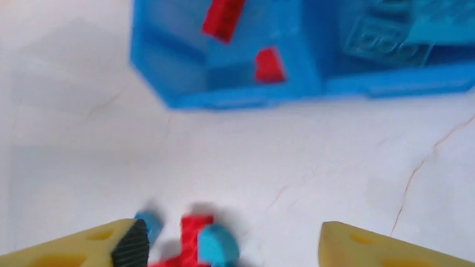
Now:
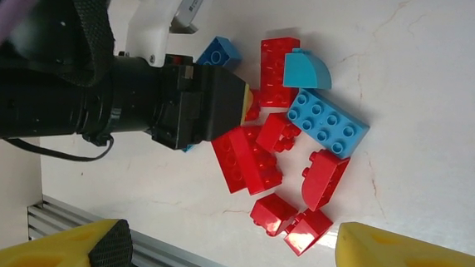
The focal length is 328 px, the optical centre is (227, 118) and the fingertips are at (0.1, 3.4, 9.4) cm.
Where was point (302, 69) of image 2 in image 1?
[215, 243]
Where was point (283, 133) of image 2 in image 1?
out of view
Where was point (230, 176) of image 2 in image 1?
out of view
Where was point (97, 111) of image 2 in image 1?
out of view
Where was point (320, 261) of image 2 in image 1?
out of view
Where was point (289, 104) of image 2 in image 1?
out of view
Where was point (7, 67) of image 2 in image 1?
out of view
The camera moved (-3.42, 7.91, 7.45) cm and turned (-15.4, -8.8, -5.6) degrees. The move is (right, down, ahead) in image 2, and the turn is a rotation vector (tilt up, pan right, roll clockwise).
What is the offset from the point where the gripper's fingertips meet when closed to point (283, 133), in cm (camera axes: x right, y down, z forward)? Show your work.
Same point in image 1: out of view, so can't triangulate
Estimated depth ~ 29.0 cm
Right of the camera = (x - centre x) * depth / focal length = (283 - 227) * 29.0 / 328 = 5.0 cm
Down from the camera = (y - centre y) * depth / focal length = (133 - 118) * 29.0 / 328 = 1.3 cm
From the fingertips = (right, down, depth) - fingertips = (5.0, 1.3, 29.0) - (0.1, 3.4, 9.4) = (4.9, -2.1, 19.6) cm
Would closing now pinch that exact spot? no
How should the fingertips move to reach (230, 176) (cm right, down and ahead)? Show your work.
Same point in image 1: out of view, so can't triangulate
Estimated depth ~ 33.7 cm
Right of the camera = (x - centre x) * depth / focal length = (230 - 227) * 33.7 / 328 = 0.3 cm
Down from the camera = (y - centre y) * depth / focal length = (176 - 118) * 33.7 / 328 = 6.0 cm
From the fingertips = (right, down, depth) - fingertips = (0.3, 6.0, 33.7) - (0.1, 3.4, 9.4) = (0.2, 2.6, 24.3) cm
Would closing now pinch that exact spot? no
